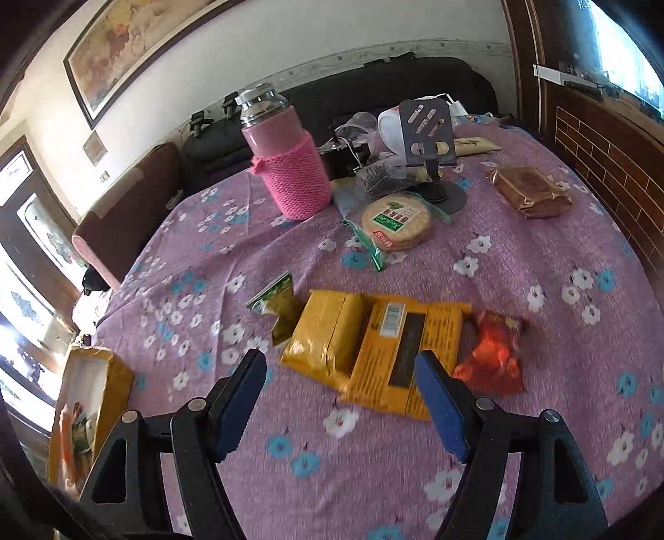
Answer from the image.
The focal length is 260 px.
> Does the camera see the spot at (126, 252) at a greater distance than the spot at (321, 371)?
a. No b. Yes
b
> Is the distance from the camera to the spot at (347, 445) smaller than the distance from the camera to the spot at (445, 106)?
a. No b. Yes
b
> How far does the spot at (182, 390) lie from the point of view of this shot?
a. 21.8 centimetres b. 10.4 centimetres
a
